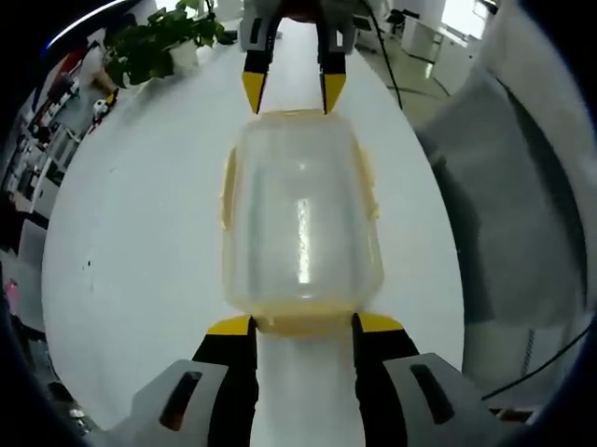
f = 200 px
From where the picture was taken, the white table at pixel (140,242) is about 20.9 cm away.
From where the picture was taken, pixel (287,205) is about 20.9 cm away.
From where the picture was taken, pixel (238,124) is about 27.6 cm away.
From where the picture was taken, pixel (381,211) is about 21.7 cm away.
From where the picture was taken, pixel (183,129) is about 28.4 cm away.
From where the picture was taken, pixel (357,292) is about 18.3 cm away.
